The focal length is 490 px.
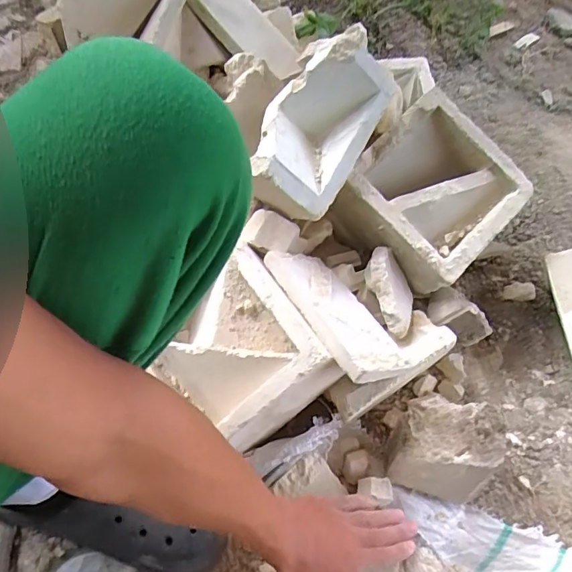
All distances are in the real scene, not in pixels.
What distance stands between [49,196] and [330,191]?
0.407 m

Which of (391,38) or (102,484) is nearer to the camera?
(102,484)

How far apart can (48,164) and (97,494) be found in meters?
0.179

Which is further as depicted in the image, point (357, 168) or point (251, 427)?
point (357, 168)

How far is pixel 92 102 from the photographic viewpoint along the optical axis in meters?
0.210

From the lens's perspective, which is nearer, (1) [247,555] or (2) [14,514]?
(2) [14,514]

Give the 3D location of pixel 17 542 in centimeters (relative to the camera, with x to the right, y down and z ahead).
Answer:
(-28.2, 27.0, 51.4)

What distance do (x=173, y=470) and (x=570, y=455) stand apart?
57.9cm

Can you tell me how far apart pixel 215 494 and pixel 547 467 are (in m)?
0.506

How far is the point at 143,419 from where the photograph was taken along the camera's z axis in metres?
0.263

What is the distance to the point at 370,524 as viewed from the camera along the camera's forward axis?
0.519 metres

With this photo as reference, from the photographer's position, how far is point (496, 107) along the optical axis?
904 millimetres

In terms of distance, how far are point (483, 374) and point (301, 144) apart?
1.332 ft

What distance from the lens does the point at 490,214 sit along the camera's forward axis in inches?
25.59

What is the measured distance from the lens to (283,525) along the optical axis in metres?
0.402

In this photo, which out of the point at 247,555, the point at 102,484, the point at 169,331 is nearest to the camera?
the point at 102,484

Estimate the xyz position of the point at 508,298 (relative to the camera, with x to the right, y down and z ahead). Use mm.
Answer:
(333, 19, 732)

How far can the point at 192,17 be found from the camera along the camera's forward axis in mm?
701

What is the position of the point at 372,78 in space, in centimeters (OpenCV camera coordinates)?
(10.6, -25.4, 59.9)

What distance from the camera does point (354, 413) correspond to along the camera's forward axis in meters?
0.560

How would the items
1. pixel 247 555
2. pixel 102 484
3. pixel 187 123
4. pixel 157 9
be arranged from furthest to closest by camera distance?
pixel 157 9
pixel 247 555
pixel 102 484
pixel 187 123

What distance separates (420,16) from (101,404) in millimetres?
1016

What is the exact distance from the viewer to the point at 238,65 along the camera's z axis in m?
0.679
